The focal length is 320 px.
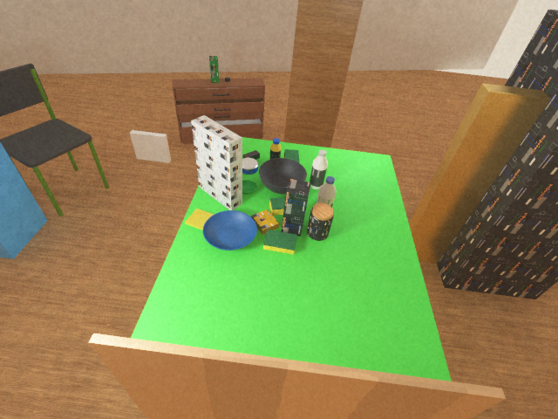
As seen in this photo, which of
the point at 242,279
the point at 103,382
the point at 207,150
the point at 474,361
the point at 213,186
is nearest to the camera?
the point at 242,279

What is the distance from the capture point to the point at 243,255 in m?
1.070

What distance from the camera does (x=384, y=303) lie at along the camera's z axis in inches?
38.63

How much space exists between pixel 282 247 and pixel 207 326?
0.342 metres

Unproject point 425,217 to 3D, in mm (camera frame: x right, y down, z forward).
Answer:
(894, 51, 1959)

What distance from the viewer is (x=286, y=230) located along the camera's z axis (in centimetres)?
114.1

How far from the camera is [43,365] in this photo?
1581 mm

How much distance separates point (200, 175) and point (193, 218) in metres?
0.184

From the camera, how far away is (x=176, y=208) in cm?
243.5

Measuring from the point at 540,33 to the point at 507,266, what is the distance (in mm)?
1238

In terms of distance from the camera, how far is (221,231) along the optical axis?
1.132m

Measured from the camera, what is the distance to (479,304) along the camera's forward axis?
203.4cm

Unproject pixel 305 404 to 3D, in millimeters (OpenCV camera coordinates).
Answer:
(67, 492, 808)

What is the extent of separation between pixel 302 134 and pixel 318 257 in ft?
6.057

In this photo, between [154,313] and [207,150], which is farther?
[207,150]

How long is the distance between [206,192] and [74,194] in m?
1.738

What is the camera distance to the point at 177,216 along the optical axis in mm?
2377

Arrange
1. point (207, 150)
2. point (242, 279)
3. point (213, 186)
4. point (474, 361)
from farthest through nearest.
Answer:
point (474, 361)
point (213, 186)
point (207, 150)
point (242, 279)

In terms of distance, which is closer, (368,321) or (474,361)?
(368,321)

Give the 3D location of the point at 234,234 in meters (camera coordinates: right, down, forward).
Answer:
(-0.155, 0.088, 1.128)

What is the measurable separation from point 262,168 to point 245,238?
1.136 feet

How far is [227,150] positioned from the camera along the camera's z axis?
1.031 m

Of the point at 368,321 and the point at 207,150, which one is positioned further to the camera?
the point at 207,150
